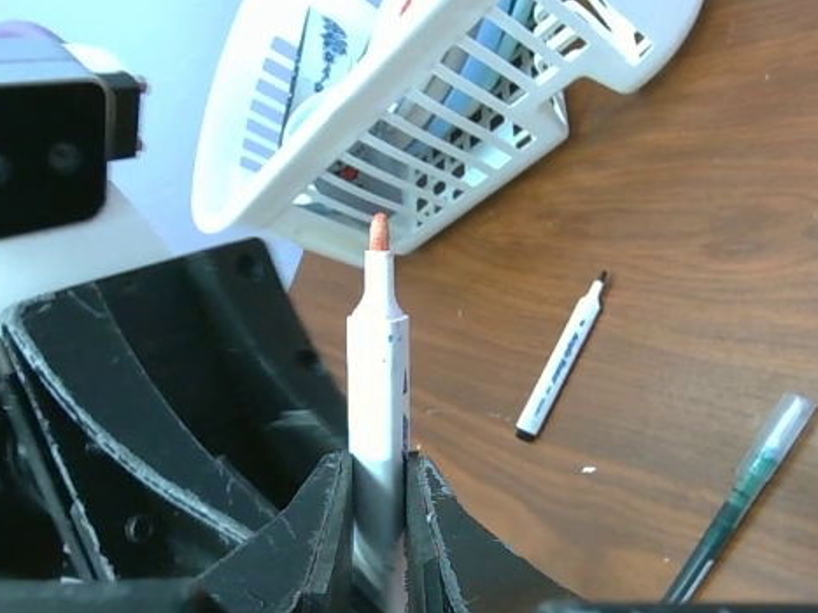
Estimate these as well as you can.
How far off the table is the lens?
The camera is 31.9 cm above the table.
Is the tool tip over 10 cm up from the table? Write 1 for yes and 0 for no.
1
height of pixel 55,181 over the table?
Relative to the table, the height of pixel 55,181 is 29.9 cm.
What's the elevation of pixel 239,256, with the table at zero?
Relative to the table, the height of pixel 239,256 is 25.2 cm.
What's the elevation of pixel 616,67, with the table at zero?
Relative to the table, the height of pixel 616,67 is 4.0 cm.
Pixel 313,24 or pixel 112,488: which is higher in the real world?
Of pixel 313,24 and pixel 112,488, pixel 112,488 is higher.
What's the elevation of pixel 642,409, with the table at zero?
Measured up from the table, pixel 642,409 is at 0.0 cm.
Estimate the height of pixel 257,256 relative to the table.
Relative to the table, the height of pixel 257,256 is 24.7 cm.
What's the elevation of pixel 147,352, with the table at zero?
Measured up from the table, pixel 147,352 is at 26.9 cm.
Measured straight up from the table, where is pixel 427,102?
Measured up from the table, pixel 427,102 is at 11.4 cm.
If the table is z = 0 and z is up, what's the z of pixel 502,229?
Measured up from the table, pixel 502,229 is at 0.0 cm.
